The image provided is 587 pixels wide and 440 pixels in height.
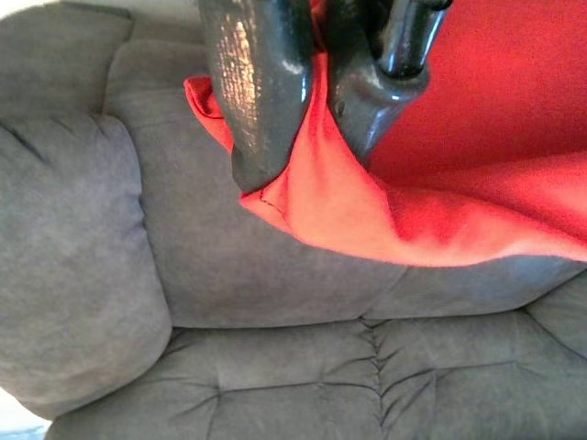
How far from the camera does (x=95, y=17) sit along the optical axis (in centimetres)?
61.9

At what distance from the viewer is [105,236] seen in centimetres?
41.9

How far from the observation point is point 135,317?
57.1cm

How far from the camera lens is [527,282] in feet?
2.703

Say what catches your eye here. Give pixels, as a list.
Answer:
- cloth (385,183)

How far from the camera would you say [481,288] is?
2.651ft

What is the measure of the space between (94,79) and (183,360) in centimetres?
57.0

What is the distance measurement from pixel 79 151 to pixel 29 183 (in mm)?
53

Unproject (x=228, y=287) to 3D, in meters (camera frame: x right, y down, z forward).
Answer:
(-0.118, 0.122, 0.639)

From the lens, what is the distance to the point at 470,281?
774mm

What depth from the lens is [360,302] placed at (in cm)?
79.6

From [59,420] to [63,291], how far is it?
449mm

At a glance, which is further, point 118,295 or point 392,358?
point 392,358

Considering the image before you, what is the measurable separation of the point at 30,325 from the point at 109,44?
0.410m

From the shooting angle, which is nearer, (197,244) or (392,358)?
(197,244)

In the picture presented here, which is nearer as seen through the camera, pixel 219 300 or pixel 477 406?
pixel 219 300

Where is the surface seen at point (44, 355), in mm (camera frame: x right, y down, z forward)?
(-356, 194, 508)

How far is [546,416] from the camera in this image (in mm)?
893
